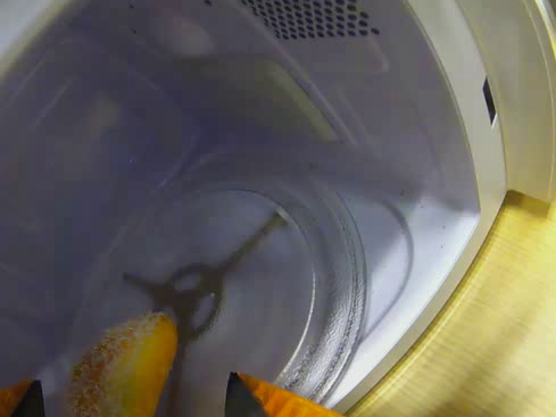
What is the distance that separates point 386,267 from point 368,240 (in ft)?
0.065

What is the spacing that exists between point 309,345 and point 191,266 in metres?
0.110

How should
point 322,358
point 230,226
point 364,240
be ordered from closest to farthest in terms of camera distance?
point 322,358 < point 364,240 < point 230,226

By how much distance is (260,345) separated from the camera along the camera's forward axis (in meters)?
0.180

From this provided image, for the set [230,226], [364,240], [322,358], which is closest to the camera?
[322,358]

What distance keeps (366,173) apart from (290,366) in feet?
0.399

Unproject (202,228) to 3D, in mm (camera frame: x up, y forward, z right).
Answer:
(-16, 254, -53)

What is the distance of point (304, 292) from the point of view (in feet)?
0.614

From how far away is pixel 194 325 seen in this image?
21.0 centimetres

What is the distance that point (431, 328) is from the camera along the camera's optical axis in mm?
176

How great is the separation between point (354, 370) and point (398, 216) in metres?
0.086

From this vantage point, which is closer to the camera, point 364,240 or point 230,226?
point 364,240

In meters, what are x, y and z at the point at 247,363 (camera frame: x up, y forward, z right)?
(-0.091, 0.177, -0.011)

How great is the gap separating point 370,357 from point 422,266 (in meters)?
0.050

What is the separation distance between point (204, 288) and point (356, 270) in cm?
10.0

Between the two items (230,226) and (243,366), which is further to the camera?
(230,226)

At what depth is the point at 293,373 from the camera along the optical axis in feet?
0.527

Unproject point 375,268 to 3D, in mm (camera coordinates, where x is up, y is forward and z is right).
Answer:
(-31, 174, 50)

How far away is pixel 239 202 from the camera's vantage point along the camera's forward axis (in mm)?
248

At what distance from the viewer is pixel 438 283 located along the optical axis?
0.491ft

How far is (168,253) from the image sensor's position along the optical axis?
25.7 cm

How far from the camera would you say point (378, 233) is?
0.605 ft
